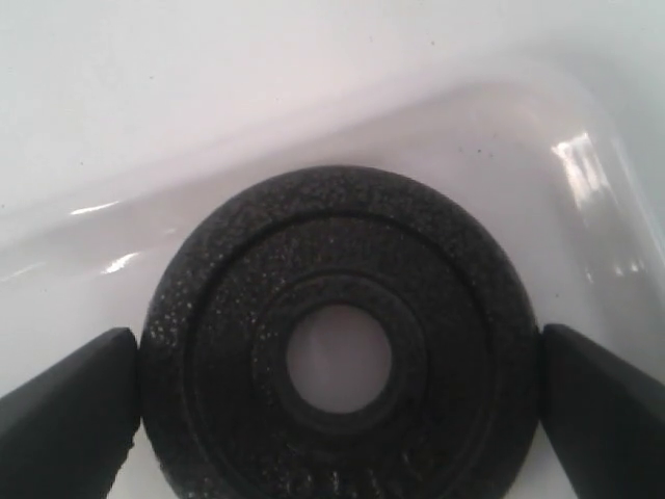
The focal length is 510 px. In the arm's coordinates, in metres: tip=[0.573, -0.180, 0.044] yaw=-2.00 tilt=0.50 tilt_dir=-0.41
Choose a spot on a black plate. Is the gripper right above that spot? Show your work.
Black plate: pixel (338, 343)
Spot straight below the gripper: (338, 357)
Offset right in the image ≈ 0.001 m
Offset up in the image ≈ 0.004 m
Image right, in the arm's axes = (cos(yaw), sin(yaw)) = (cos(-2.00), sin(-2.00)) = (-0.416, -0.909)
Image up, in the arm's axes = (-sin(yaw), cos(yaw)) = (0.909, -0.416)
Move = offset right * image right + offset up * image up = 0.001 * (-0.416, -0.909) + 0.004 * (0.909, -0.416) = (0.003, -0.003) m
Target = tip + move = (0.573, -0.180) + (0.003, -0.003) = (0.576, -0.183) m
Distance to move = sqrt(0.003^2 + (-0.003)^2) = 0.004 m
Lined up (within 0.02 m)? 0.004 < 0.02, so yes
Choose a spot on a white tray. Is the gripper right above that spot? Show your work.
White tray: pixel (488, 136)
Spot straight below the gripper: (338, 357)
Offset right in the image ≈ 0.041 m
Offset up in the image ≈ 0.059 m
Image right, in the arm's axes = (cos(yaw), sin(yaw)) = (cos(-2.00), sin(-2.00)) = (-0.416, -0.909)
Image up, in the arm's axes = (-sin(yaw), cos(yaw)) = (0.909, -0.416)
Move = offset right * image right + offset up * image up = 0.041 * (-0.416, -0.909) + 0.059 * (0.909, -0.416) = (0.037, -0.062) m
Target = tip + move = (0.573, -0.180) + (0.037, -0.062) = (0.610, -0.242) m
Distance to move = sqrt(0.037^2 + (-0.062)^2) = 0.072 m
Lined up (within 0.02 m)? 0.072 >= 0.02, so no
